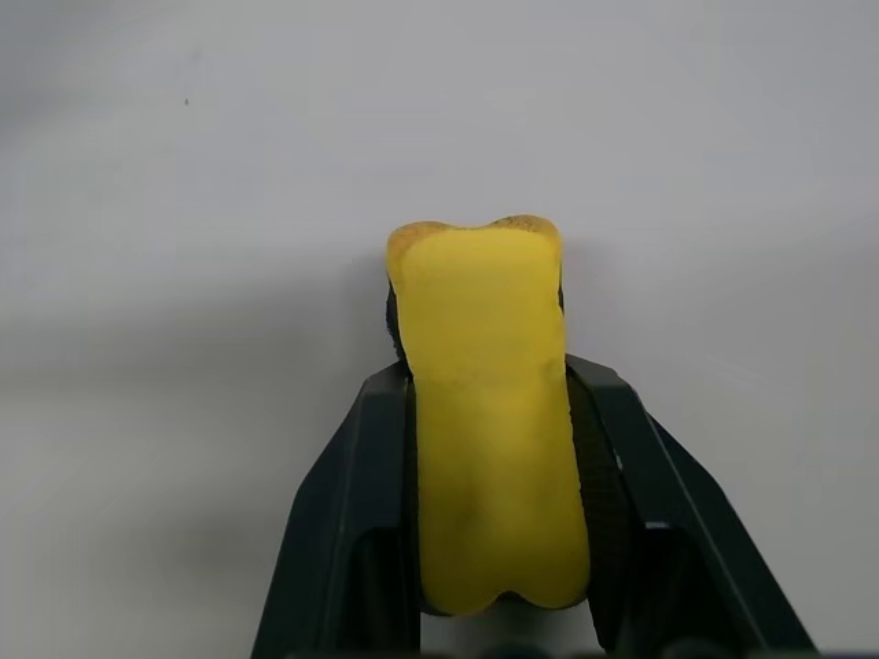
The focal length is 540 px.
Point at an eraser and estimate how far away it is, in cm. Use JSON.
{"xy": [486, 413], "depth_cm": 8.2}
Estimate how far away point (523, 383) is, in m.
0.084
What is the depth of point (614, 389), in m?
0.079
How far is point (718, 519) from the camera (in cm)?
6.3
